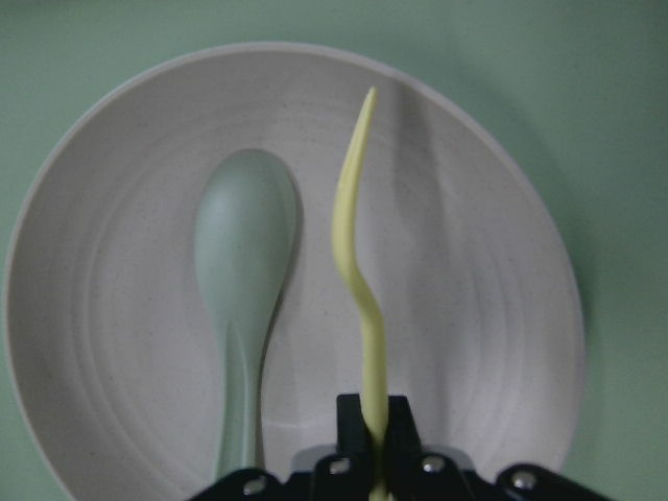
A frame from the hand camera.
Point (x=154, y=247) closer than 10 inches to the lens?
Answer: yes
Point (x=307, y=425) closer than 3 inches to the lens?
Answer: no
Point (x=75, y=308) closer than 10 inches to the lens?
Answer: yes
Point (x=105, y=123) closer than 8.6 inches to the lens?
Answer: yes
